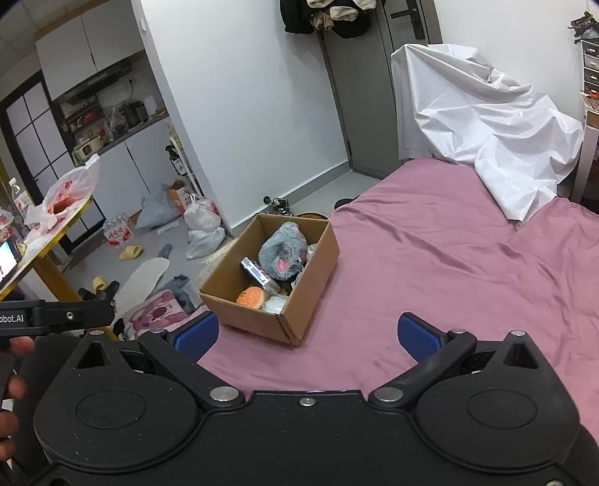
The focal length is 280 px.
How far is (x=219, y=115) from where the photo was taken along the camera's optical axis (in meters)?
1.163

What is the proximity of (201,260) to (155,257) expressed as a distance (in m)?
0.398

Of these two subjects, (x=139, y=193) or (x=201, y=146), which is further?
(x=139, y=193)

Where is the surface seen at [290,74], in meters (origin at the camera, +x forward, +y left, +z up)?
(1.270, 0.089, 0.902)

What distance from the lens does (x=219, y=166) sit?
50.03 inches

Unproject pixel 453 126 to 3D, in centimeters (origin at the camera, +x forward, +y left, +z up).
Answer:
(64.8, -40.5, 33.5)

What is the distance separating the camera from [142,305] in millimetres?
1073

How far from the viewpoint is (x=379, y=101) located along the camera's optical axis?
126.1 cm

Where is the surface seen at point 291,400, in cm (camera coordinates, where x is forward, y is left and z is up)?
(5.6, 0.4, -3.4)

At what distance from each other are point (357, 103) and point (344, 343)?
4.581ft

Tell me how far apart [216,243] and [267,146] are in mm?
565

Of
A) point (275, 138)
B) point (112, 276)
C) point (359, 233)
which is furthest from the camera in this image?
point (112, 276)

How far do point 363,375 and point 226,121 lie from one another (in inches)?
48.84

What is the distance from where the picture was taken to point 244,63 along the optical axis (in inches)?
43.50

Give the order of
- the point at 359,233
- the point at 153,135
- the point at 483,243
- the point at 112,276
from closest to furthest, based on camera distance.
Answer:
1. the point at 483,243
2. the point at 359,233
3. the point at 112,276
4. the point at 153,135

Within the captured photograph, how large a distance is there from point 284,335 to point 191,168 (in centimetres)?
131.6

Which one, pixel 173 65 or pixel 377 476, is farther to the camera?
pixel 173 65

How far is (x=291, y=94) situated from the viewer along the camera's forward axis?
1324mm

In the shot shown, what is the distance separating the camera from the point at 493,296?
1.100 feet

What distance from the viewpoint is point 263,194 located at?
1480 mm

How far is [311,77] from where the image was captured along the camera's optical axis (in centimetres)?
134.1

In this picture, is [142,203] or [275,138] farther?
[142,203]

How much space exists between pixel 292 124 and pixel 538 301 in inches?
55.01
